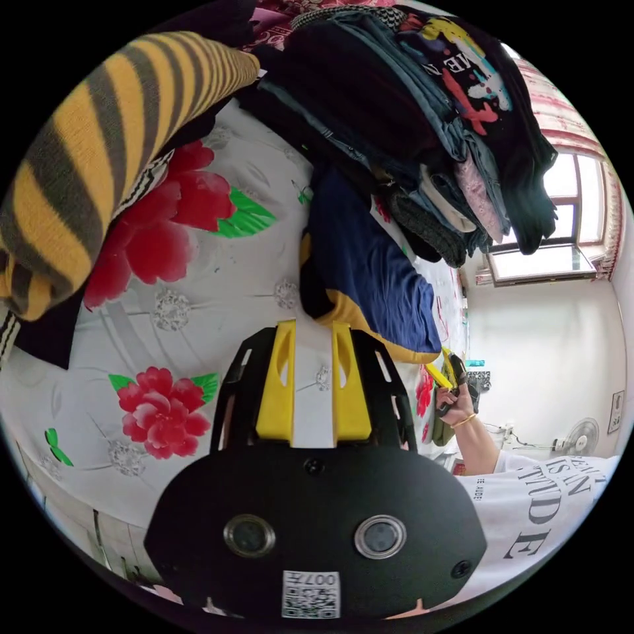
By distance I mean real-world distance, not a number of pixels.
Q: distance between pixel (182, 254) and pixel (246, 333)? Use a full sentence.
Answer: The real-world distance between pixel (182, 254) and pixel (246, 333) is approximately 3.7 inches.
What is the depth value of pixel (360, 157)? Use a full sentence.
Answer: Seen from the camera, pixel (360, 157) lies at a depth of 10.2 inches.
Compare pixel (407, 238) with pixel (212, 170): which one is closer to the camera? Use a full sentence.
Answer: Looking at pixel (407, 238) and pixel (212, 170), the camera sits closer to pixel (212, 170).
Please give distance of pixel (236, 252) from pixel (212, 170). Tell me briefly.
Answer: Straight-line distance, pixel (236, 252) to pixel (212, 170): 4.1 inches.
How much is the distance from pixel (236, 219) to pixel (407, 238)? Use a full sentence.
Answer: The vector from pixel (236, 219) to pixel (407, 238) has a length of 20.5 inches.
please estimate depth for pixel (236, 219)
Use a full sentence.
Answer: The estimated depth of pixel (236, 219) from the camera is 6.4 inches.
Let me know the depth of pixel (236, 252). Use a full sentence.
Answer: The camera sees pixel (236, 252) at a depth of 6.4 inches.
